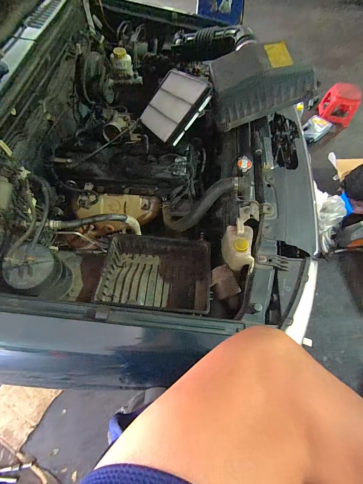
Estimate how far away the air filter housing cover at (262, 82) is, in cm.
77.0
